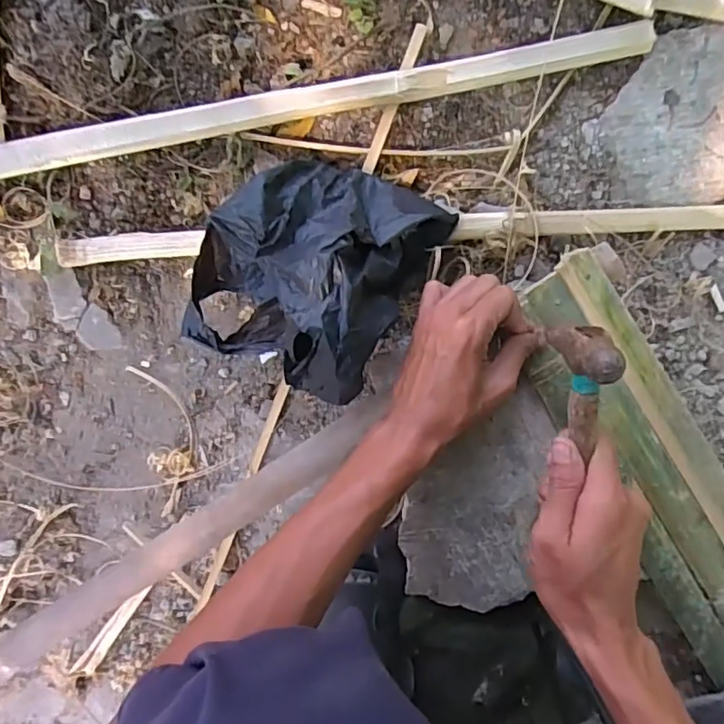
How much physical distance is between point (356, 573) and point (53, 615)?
267mm

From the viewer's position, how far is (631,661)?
0.347 metres

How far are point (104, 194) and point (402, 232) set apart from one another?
0.282 metres

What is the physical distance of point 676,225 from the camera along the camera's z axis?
0.519 metres

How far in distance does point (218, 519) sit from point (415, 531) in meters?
0.171

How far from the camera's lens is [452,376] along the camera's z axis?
16.28 inches

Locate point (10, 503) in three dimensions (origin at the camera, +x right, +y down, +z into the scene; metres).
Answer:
(-0.348, 0.141, 0.566)

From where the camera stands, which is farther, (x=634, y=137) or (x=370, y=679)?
(x=634, y=137)

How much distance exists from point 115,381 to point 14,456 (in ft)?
0.401

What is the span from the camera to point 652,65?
0.518 m

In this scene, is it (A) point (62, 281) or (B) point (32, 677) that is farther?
(B) point (32, 677)

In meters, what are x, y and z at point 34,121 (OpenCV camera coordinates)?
(-0.283, -0.209, 0.498)

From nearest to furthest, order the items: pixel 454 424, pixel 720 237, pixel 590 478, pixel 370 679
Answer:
pixel 370 679
pixel 590 478
pixel 454 424
pixel 720 237

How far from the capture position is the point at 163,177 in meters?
0.532

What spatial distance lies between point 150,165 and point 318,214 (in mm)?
169

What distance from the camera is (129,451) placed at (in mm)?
567

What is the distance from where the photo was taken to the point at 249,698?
0.167 metres

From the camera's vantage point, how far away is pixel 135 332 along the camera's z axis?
553mm

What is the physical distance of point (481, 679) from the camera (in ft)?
1.692

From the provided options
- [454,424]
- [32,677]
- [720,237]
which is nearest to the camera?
[454,424]

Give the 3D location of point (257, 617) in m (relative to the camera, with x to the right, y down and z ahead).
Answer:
(-0.066, 0.162, 0.361)

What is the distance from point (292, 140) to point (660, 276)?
37.0 centimetres

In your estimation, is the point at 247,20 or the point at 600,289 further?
the point at 247,20
